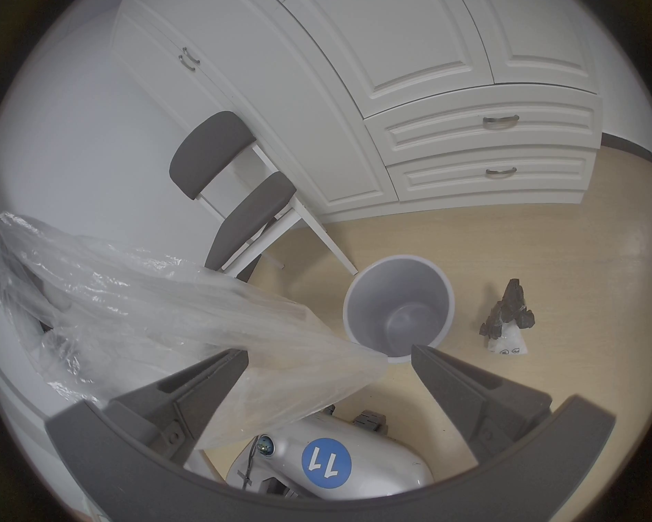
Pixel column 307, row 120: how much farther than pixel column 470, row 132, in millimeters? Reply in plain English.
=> Depth difference is 169 millimeters.
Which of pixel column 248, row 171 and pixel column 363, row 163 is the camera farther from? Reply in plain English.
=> It would be pixel column 248, row 171.
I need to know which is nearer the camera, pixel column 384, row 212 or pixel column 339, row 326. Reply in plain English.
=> I'd say pixel column 339, row 326.
